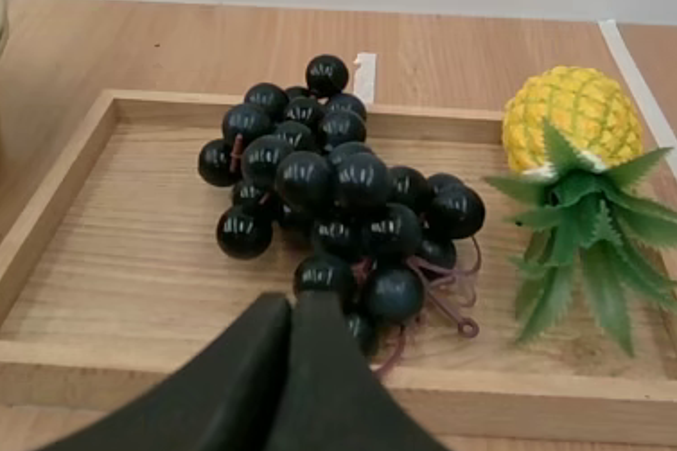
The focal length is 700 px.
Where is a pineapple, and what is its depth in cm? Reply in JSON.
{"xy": [573, 133], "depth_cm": 27.3}
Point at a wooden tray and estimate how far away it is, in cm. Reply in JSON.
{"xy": [110, 282], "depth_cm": 26.7}
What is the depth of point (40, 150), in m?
0.345
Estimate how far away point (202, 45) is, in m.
0.435
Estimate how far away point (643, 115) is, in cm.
38.9
